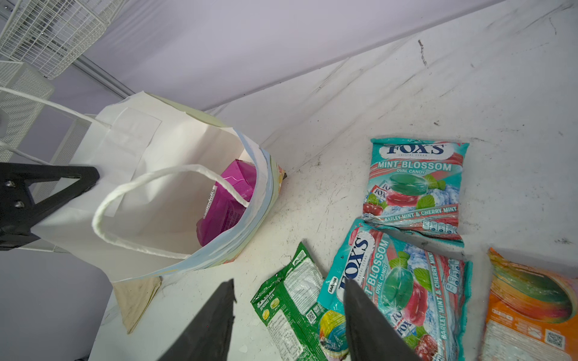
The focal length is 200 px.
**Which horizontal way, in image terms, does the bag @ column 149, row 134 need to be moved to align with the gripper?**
Right

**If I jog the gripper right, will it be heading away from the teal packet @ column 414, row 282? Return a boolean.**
False

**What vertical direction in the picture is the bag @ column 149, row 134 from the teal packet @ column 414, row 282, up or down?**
Up

